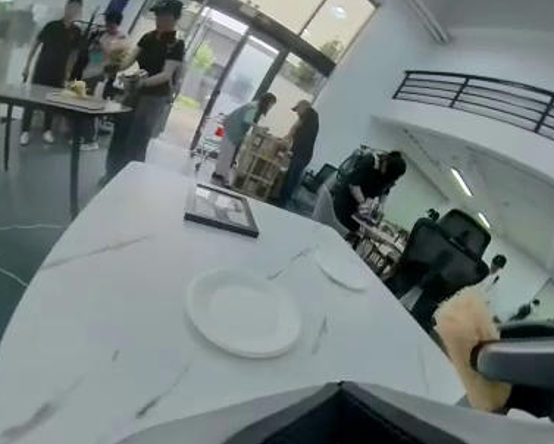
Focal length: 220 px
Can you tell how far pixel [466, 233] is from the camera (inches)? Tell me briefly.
Pixel [466, 233] has a depth from the camera of 35.0 inches.
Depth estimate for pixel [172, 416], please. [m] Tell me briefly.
Seen from the camera, pixel [172, 416] lies at a depth of 0.135 meters.
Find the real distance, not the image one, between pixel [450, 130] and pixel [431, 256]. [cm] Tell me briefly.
A string stretched from pixel [450, 130] to pixel [431, 256] would measure 294.5 centimeters.
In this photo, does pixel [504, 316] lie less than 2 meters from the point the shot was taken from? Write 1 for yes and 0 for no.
0
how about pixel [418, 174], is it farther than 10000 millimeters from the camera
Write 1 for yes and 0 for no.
0
